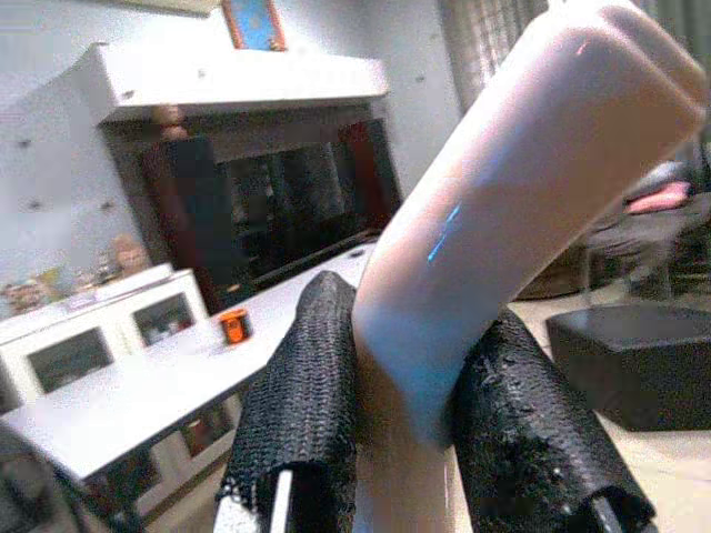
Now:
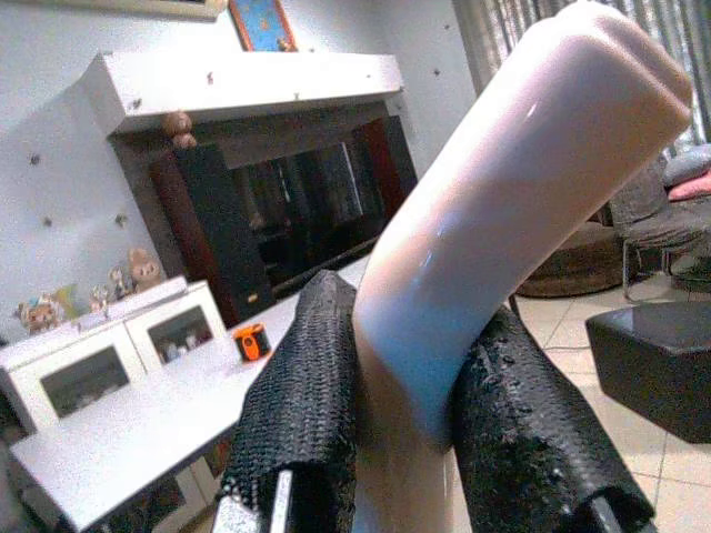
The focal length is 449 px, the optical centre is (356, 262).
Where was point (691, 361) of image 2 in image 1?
[634, 357]
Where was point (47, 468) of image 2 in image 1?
[37, 435]
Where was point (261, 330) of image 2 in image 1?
[245, 314]
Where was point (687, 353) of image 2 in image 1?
[629, 350]
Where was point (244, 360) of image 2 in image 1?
[228, 342]
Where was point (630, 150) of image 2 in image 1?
on the gripper
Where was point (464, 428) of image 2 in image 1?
on the gripper
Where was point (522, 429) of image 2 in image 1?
on the gripper
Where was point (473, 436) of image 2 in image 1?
on the gripper
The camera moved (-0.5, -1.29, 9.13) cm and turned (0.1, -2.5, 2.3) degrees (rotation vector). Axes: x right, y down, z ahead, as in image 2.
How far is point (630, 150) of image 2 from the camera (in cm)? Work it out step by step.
Match in image 1: it moves with the camera, so can't triangulate
Depth by eye ≈ 6.2 cm
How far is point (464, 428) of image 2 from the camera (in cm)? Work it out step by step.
Match in image 1: it moves with the camera, so can't triangulate
Depth by eye ≈ 6.7 cm
